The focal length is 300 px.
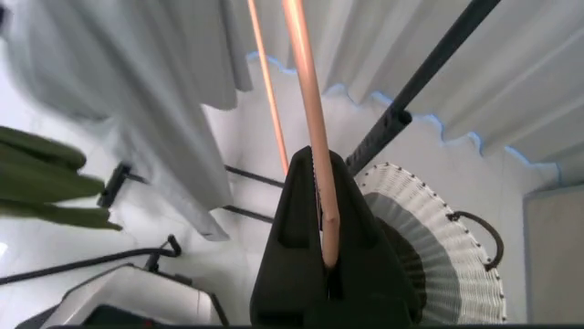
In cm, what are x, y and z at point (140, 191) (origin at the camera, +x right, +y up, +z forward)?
(-54.9, -10.1, 108.5)

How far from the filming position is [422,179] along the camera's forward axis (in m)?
1.237

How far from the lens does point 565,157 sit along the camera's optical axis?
1.250m

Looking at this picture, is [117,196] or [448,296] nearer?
[448,296]

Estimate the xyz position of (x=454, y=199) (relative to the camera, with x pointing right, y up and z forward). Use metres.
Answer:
(0.696, -0.148, 1.223)

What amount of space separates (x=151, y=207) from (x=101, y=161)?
26.8 centimetres

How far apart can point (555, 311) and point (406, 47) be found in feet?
3.473

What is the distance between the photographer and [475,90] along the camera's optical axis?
1096 mm

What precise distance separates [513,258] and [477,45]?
2.767 ft

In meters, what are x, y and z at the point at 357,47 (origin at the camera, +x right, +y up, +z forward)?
(0.248, 0.423, 1.067)

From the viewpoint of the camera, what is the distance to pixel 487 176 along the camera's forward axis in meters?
1.286

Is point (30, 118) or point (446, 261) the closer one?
point (446, 261)

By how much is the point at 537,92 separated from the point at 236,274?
46.86 inches

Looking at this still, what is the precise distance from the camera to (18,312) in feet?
2.938

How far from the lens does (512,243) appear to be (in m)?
1.181

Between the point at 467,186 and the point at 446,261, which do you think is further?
the point at 467,186

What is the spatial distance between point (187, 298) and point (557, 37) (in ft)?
4.001

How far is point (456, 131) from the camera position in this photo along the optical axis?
1265mm

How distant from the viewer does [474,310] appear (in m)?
0.705

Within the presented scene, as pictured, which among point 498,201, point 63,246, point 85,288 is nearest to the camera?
point 85,288

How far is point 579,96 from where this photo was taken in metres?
0.916

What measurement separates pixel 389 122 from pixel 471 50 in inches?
28.81

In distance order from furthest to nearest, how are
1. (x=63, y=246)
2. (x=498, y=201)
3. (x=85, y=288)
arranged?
(x=498, y=201) → (x=63, y=246) → (x=85, y=288)
